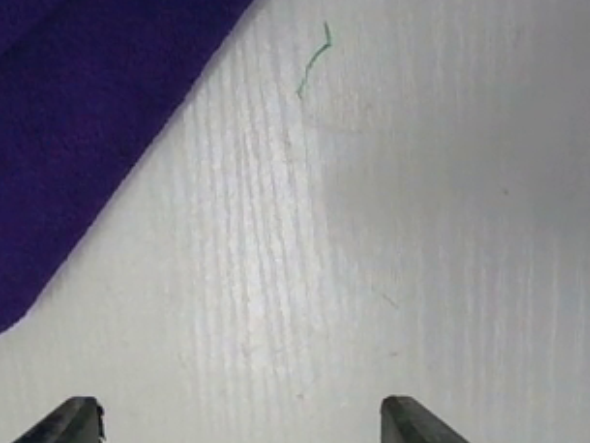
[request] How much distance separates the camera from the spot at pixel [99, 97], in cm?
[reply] 19.7 centimeters
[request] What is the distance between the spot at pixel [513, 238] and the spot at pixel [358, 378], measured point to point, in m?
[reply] 0.052 meters
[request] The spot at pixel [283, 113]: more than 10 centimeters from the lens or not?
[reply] yes
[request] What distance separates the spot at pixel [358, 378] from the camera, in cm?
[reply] 20.9 centimeters
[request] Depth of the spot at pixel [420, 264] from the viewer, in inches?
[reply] 7.7 inches
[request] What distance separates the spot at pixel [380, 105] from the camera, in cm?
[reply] 18.7 centimeters
